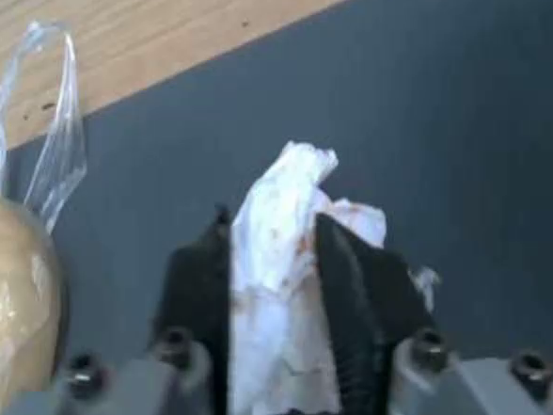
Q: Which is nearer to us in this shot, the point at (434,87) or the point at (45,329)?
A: the point at (45,329)
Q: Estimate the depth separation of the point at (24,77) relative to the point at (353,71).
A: around 5.8 centimetres
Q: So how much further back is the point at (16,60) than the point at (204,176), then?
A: around 7.2 centimetres
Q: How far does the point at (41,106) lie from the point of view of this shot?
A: around 22.6 centimetres
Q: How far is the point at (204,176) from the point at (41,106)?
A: around 10.8 centimetres
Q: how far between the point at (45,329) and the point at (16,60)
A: around 16.2 centimetres
